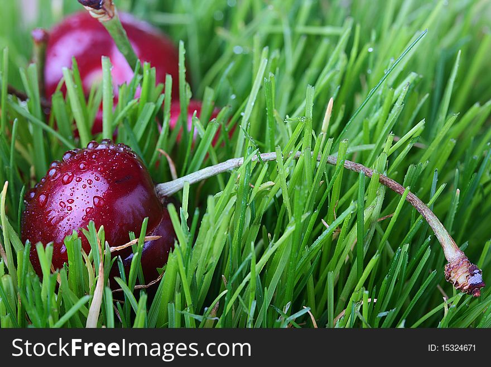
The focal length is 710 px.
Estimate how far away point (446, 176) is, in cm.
13.4
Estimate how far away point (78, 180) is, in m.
0.108
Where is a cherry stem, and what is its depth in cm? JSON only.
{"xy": [449, 247], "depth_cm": 10.2}
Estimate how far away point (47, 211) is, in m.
0.108
